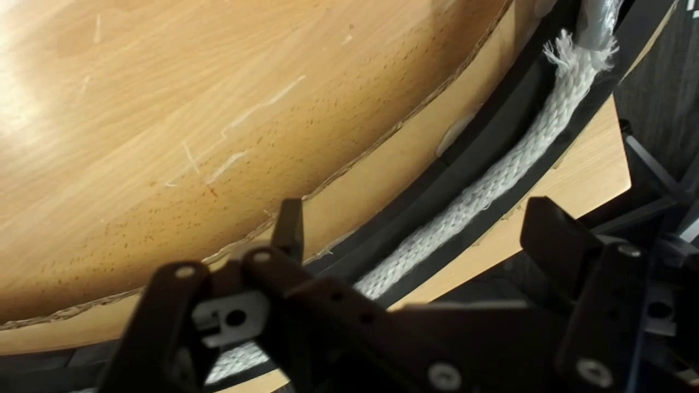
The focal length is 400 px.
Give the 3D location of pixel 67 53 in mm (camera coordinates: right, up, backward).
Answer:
(-205, 105, -290)

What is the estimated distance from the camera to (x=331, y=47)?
306 mm

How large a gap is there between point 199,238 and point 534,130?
282mm

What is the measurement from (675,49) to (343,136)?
5.088ft

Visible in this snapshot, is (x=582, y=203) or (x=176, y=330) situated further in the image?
(x=582, y=203)

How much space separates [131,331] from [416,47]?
0.949 feet

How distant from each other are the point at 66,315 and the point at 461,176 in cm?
32.1

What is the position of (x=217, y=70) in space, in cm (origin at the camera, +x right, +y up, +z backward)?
(-10.2, 9.7, -30.5)

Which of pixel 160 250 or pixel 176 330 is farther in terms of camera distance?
pixel 160 250

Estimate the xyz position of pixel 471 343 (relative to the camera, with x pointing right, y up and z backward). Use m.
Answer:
(0.025, -0.030, -0.083)

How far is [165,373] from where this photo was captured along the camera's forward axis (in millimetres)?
74

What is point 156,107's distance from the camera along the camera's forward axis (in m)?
0.31

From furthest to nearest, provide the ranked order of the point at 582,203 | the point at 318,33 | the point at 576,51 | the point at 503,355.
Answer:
the point at 582,203
the point at 318,33
the point at 576,51
the point at 503,355

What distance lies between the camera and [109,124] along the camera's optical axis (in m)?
0.31

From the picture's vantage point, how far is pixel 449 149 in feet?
0.95

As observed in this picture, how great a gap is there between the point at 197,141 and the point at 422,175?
0.591ft

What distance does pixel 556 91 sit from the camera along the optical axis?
256mm

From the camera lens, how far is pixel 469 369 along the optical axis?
2.92 inches

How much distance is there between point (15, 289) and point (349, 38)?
353 millimetres

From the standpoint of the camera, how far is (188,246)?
353 millimetres

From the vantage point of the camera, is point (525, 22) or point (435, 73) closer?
point (525, 22)

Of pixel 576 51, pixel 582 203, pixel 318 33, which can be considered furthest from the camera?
pixel 582 203

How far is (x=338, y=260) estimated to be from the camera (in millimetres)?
294
